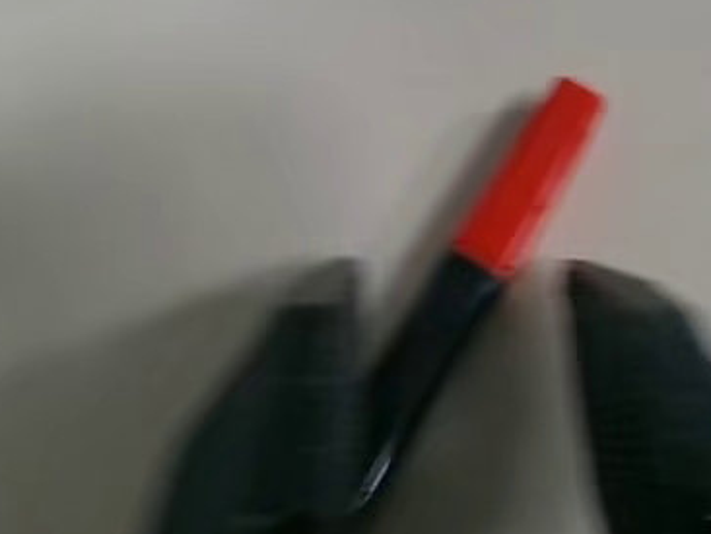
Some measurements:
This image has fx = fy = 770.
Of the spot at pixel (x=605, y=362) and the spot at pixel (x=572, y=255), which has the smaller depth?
the spot at pixel (x=605, y=362)
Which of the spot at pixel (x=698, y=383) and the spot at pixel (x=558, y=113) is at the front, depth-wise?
the spot at pixel (x=698, y=383)
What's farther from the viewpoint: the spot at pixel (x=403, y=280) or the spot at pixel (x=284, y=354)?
the spot at pixel (x=403, y=280)
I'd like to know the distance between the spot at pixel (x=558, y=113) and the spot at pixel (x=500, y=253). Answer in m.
0.024 meters
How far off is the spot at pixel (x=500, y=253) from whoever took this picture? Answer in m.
0.102 meters
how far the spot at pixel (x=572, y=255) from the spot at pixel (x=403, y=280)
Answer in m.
0.024 meters
